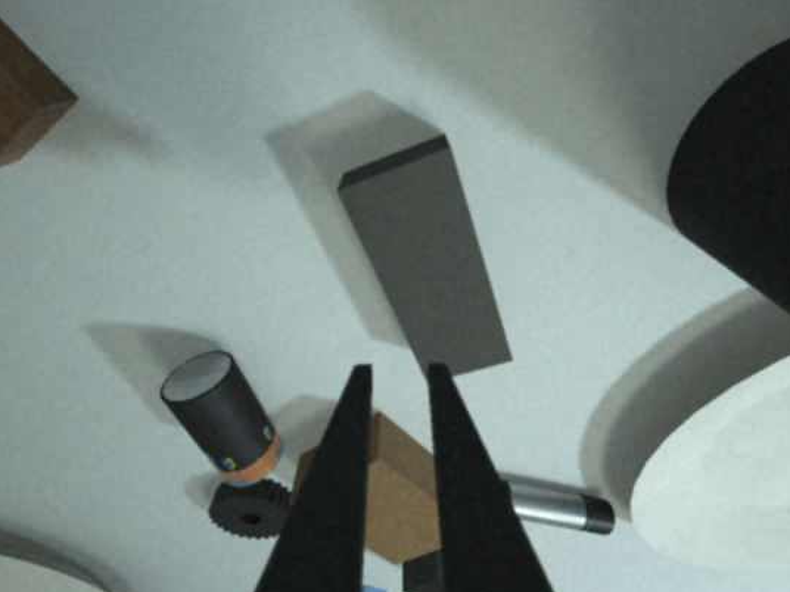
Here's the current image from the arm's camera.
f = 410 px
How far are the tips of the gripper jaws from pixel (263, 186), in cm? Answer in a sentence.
From the fingertips, the distance to pixel (263, 186) comes to 8.8 centimetres.

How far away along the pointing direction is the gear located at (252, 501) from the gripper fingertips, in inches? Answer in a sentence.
Along the tool axis, the gear located at (252, 501) sits beyond the tool tip by 2.1 inches.

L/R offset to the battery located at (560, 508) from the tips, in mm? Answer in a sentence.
For the fingers to line up with the battery located at (560, 508), the hand should shift 96 millimetres right.

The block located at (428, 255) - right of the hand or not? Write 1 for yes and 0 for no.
1

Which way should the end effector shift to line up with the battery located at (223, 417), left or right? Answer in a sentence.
To line up with the battery located at (223, 417), the gripper must shift left.

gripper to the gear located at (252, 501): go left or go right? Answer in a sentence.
In the photo, the gear located at (252, 501) is found to the left of the gripper.

